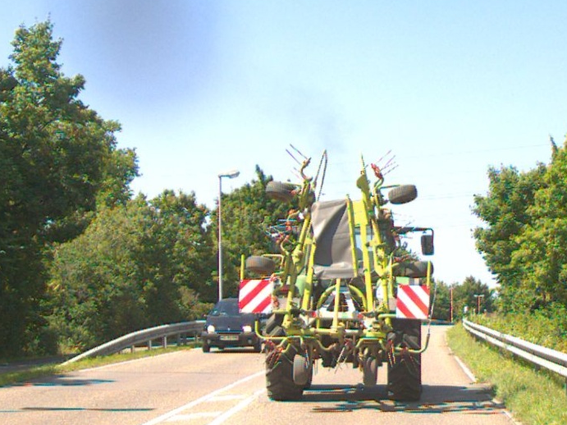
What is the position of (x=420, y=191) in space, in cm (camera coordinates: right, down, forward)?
(186, -27, 1792)

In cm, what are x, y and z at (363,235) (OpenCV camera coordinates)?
(106, 30, 1770)

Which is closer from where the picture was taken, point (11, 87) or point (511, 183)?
point (11, 87)

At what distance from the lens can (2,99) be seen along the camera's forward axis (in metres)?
38.7

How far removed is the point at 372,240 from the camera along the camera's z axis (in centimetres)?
1774

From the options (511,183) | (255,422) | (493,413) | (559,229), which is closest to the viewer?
(255,422)

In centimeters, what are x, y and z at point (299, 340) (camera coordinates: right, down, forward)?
(21, 161, 1741)

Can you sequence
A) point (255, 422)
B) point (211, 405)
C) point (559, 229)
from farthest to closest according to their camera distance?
point (559, 229) → point (211, 405) → point (255, 422)

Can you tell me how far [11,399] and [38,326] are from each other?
27.7 metres

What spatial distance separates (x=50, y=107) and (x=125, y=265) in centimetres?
2033

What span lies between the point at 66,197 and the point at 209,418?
24346mm

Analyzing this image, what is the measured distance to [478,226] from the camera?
6402 centimetres

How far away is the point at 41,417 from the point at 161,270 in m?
44.6

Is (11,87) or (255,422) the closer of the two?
(255,422)

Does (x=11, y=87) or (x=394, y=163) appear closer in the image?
(x=394, y=163)

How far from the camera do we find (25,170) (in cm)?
4258

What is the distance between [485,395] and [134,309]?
38072 mm

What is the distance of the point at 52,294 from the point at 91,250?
5.89m

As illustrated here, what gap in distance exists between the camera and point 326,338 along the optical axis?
64.3 ft

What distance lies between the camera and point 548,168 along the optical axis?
5563cm

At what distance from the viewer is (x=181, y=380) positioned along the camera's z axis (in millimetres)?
23716

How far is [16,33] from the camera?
40.8 m

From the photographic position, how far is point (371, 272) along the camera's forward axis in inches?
693
